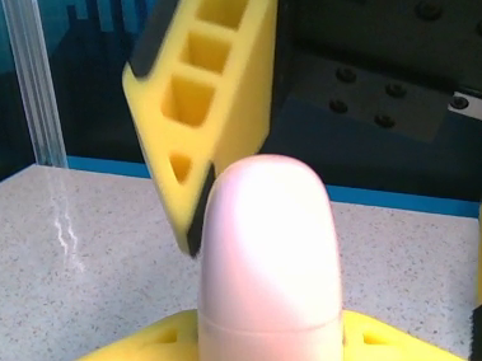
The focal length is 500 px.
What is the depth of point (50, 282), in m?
0.534
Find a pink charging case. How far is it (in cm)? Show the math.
Location: (271, 291)
Opposite edges: (199, 310), (341, 310)
Size in pixels = 341 − 199 = 142 px
Physical size ≈ 1.9 cm
Depth = focal length × physical size / size in pixels = 500 × 1.9 / 142 = 6.7 cm
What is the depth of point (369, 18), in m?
0.138
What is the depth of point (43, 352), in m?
0.439
